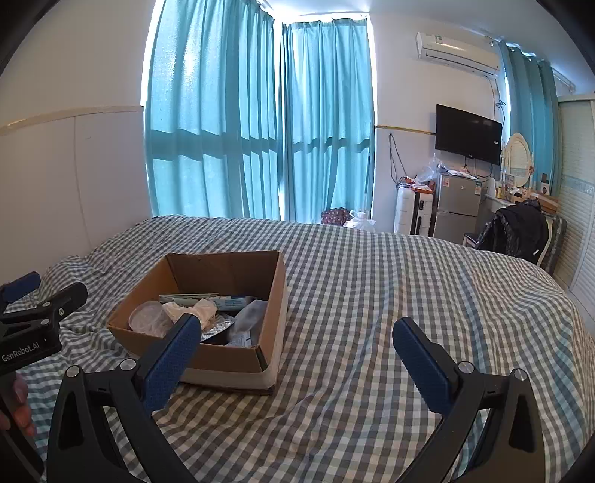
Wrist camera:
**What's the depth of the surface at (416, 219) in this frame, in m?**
1.622 m

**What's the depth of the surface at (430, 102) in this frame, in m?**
1.579 m

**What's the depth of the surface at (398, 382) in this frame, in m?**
0.227 m

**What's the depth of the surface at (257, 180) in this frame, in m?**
1.824 m

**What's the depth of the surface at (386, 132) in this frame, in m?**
1.852 m

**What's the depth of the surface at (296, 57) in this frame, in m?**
1.843 m

